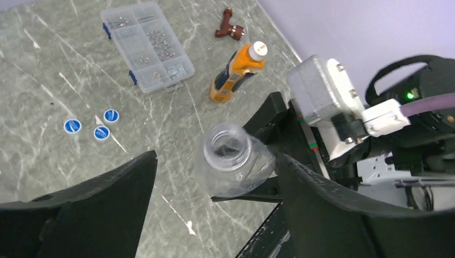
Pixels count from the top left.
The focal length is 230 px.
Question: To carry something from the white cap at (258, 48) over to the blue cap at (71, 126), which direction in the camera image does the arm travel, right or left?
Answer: Left

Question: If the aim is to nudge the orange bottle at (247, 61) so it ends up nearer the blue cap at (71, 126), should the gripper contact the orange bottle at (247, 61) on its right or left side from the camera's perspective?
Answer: Right

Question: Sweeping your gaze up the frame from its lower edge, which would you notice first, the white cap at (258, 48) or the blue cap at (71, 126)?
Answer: The blue cap

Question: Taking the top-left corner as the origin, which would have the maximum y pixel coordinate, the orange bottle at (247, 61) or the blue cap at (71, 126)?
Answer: The blue cap

